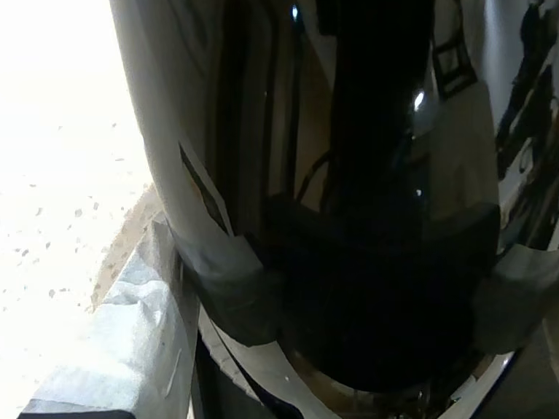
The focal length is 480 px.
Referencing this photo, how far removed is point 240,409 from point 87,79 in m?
0.166

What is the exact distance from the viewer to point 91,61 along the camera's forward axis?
23.4 cm

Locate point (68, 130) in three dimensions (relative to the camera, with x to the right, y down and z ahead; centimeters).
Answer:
(-9.2, -3.4, 21.7)

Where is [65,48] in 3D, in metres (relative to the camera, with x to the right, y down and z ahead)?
(-0.103, -0.078, 0.241)

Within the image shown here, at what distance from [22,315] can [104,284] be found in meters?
0.032

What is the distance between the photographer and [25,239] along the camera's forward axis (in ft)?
0.641

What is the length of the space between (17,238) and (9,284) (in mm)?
19

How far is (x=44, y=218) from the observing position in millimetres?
198

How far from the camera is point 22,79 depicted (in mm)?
235

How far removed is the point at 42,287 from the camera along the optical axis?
18.5cm

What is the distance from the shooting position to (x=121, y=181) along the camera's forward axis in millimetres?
201

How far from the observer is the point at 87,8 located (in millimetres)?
253

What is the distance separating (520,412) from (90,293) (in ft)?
0.504

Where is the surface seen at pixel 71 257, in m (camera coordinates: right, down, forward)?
(-0.080, 0.019, 0.189)

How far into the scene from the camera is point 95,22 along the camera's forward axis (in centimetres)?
24.7

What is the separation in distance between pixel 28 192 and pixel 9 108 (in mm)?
49

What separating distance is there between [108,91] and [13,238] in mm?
76

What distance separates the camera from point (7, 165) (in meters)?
0.213
